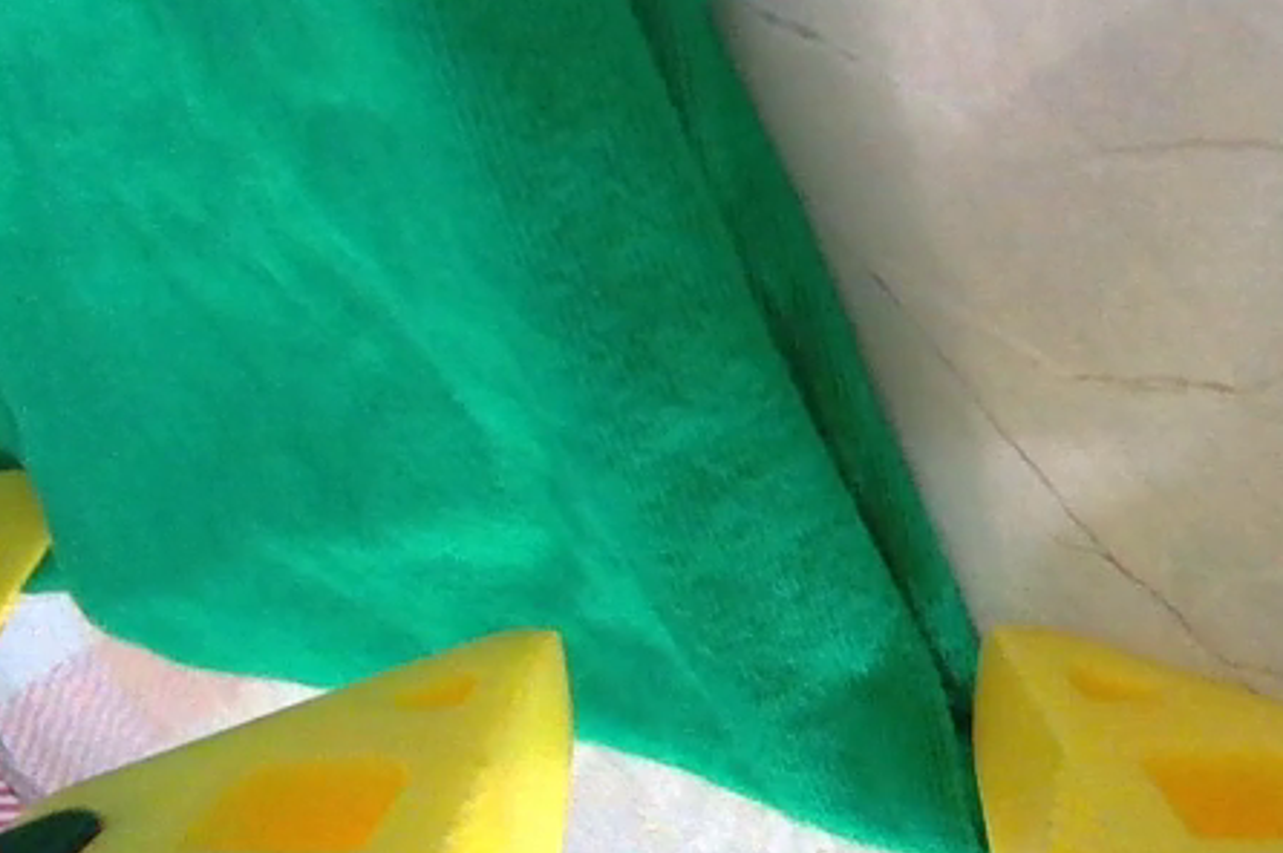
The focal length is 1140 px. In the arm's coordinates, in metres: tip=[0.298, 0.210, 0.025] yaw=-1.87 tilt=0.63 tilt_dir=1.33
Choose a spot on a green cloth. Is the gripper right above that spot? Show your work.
Green cloth: at (275, 139)
Spot straight below the gripper: (805, 647)
Offset right in the picture ≈ -0.064 m
Offset up in the picture ≈ 0.032 m
Picture right, in the arm's axes = (cos(yaw), sin(yaw)) = (cos(-1.87), sin(-1.87)) = (-0.295, -0.956)
Picture up, in the arm's axes = (-sin(yaw), cos(yaw)) = (0.956, -0.295)
Move = offset right × picture right + offset up × picture up = -0.064 × (-0.295, -0.956) + 0.032 × (0.956, -0.295) = (0.049, 0.052) m
New position = tip + move = (0.298, 0.210) + (0.049, 0.052) = (0.347, 0.262) m
Length of the move = √(0.049² + 0.052²) = 0.071 m
Lined up (within 0.02 m)? 0.071 ≥ 0.02, so no
